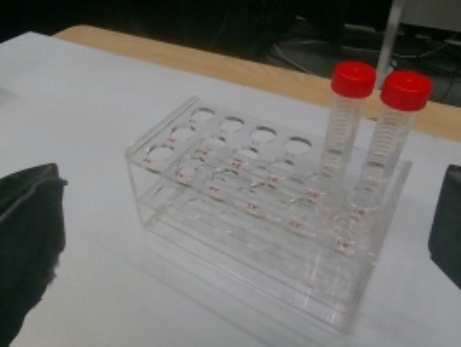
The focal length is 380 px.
I'm wondering whether the red cap seen at 408,85 is less wide than 0.03 meters. Write 1 for yes and 0 for no. Answer: 1
